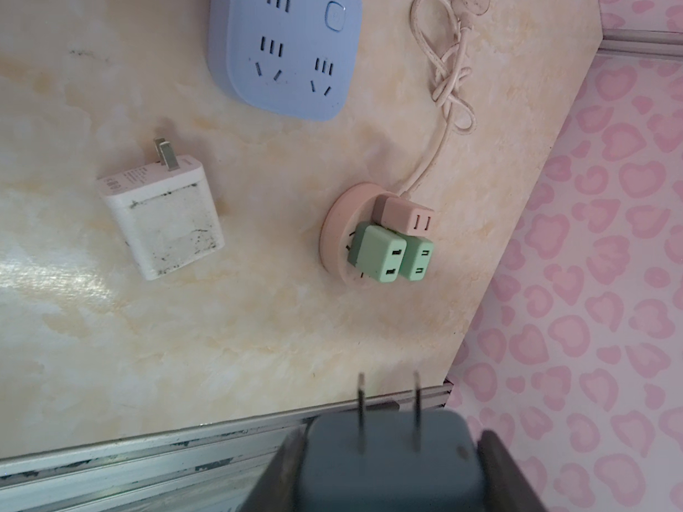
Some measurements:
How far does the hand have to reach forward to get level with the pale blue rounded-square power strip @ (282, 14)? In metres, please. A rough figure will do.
The gripper's remaining advance to be level with the pale blue rounded-square power strip @ (282, 14) is 0.20 metres.

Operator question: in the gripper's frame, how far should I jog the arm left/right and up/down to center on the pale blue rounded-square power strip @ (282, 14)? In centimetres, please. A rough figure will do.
To line the gripper up with the pale blue rounded-square power strip @ (282, 14) in its own frame, it should move 7 centimetres left and 10 centimetres up.

